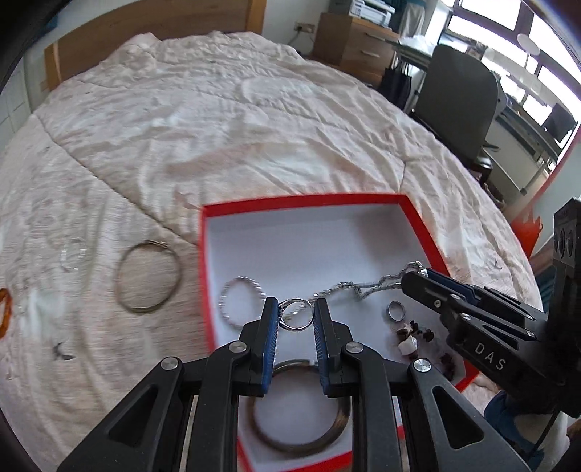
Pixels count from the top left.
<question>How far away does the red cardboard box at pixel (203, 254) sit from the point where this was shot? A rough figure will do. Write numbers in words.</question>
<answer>one hundred fifty millimetres</answer>
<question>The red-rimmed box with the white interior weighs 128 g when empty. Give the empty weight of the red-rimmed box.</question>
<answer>128 g</answer>
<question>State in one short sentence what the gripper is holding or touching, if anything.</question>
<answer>The gripper has a small silver ring between its fingertips.</answer>
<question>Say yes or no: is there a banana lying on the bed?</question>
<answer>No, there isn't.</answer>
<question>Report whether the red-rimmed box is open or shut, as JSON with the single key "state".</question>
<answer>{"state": "open"}</answer>
